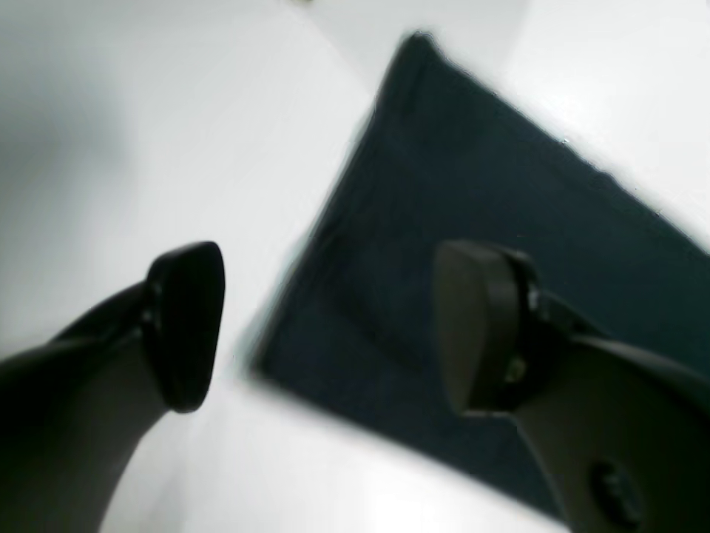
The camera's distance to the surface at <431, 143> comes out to 12.7 inches.
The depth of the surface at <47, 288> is 7.9 inches.
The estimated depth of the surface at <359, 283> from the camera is 10.5 inches.
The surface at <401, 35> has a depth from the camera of 13.6 inches.
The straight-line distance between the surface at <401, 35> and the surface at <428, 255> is 7.7 inches.
